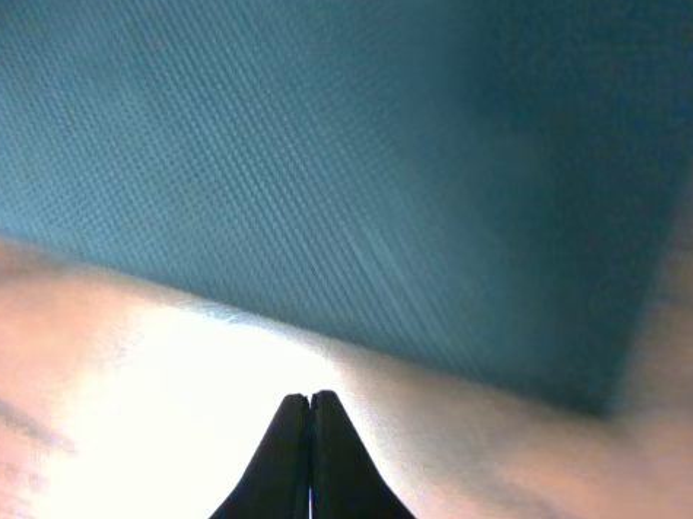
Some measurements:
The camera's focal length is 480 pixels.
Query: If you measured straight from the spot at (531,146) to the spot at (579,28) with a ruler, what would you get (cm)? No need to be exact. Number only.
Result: 3
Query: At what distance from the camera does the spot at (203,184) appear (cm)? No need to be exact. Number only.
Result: 14
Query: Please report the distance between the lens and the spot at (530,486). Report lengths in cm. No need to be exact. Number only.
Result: 13
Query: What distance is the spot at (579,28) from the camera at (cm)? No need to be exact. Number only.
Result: 13
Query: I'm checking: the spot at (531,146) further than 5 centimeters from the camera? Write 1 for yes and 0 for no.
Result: 1
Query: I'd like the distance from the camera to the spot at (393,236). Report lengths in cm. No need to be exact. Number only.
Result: 14
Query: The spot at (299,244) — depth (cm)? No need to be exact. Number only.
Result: 14
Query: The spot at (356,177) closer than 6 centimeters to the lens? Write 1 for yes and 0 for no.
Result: 0
